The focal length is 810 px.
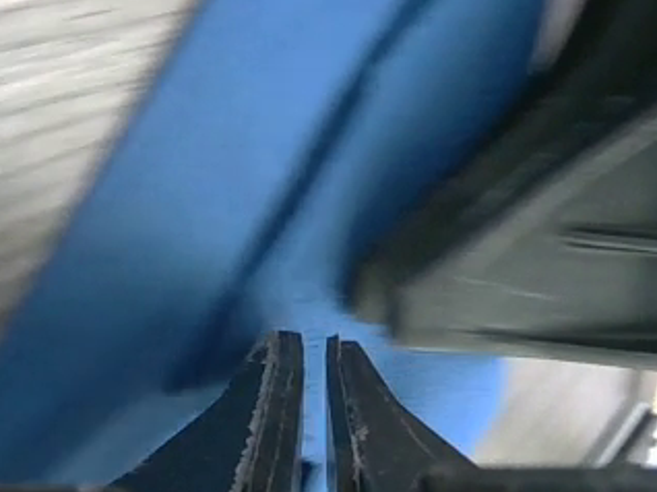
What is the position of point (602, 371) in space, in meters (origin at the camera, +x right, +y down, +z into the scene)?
(0.144, 0.066, 0.425)

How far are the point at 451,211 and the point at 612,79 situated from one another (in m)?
0.048

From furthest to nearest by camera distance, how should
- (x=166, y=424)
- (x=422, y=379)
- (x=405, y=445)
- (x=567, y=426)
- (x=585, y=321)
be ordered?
1. (x=567, y=426)
2. (x=422, y=379)
3. (x=585, y=321)
4. (x=166, y=424)
5. (x=405, y=445)

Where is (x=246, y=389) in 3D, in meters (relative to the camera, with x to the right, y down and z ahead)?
(-0.011, 0.020, 0.111)

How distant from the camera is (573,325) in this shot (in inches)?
6.31

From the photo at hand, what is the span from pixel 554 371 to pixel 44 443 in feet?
0.876

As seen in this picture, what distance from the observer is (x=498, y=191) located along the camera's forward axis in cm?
15.5

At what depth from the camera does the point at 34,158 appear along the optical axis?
10.2 centimetres

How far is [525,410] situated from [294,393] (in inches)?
9.08

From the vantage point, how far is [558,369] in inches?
13.80

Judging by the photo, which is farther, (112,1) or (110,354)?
(110,354)

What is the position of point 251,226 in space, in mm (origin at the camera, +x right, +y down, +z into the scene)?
(-13, -3, 141)

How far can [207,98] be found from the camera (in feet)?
0.400

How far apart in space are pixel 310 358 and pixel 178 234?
0.051m

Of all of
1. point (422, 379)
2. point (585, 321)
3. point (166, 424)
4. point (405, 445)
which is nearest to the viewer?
point (405, 445)

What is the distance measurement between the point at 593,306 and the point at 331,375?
6.7cm

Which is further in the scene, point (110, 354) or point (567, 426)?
point (567, 426)

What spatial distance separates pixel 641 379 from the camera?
21.31 inches

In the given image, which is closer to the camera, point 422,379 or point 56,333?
point 56,333

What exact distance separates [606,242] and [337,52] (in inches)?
2.49

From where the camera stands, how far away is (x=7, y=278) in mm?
104

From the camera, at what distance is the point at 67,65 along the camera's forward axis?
3.97 inches

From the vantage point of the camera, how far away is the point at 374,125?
15.5 centimetres
